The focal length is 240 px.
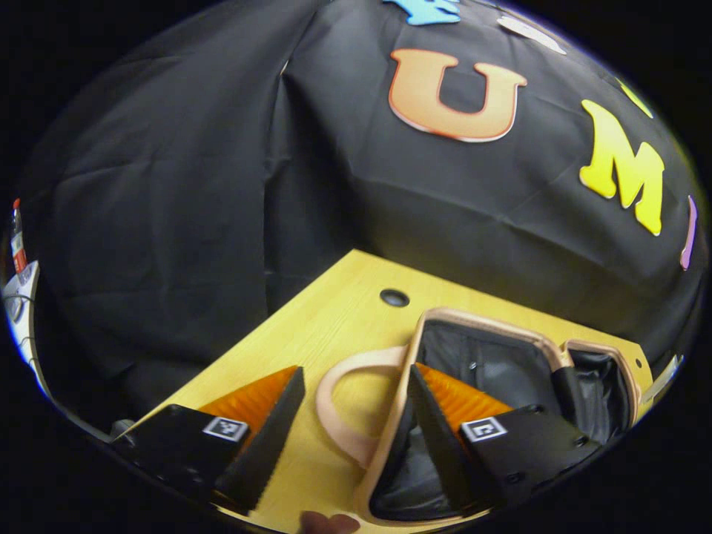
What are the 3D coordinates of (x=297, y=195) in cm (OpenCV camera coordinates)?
(-14.1, -19.4, 53.2)

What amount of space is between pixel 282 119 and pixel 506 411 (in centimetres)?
65.5

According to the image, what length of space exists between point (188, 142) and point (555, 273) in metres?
0.839

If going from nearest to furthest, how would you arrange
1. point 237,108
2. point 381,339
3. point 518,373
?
point 518,373 < point 381,339 < point 237,108

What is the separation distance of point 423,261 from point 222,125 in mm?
570

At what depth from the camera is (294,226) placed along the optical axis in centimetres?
57.0

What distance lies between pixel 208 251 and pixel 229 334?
0.968 ft

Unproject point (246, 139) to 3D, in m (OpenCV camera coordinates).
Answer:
(-0.253, -0.335, 0.430)

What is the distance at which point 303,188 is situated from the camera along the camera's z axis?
520 millimetres

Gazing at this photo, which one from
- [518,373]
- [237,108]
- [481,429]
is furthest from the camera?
[237,108]

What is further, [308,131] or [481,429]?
[308,131]

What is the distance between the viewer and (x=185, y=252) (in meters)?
0.445

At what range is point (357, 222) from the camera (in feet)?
1.696

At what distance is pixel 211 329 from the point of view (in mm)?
563

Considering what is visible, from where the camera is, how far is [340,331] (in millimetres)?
290

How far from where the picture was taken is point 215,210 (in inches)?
18.14

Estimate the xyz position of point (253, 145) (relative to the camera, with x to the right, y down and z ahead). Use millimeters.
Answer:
(-241, -321, 449)

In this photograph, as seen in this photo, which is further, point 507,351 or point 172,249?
point 172,249

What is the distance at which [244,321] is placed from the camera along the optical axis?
631 mm

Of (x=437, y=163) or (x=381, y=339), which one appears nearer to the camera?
(x=381, y=339)

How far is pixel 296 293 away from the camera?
65.6 centimetres

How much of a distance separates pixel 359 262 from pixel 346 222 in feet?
0.405

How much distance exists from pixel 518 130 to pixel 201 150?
2.128 ft
